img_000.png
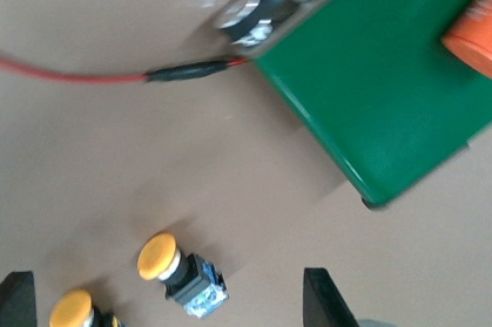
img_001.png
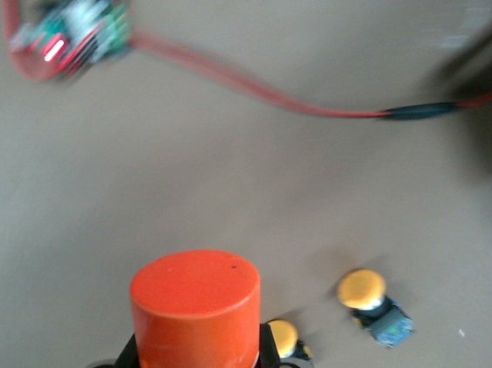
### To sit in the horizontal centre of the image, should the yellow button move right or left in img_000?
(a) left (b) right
b

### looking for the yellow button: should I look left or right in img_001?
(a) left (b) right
b

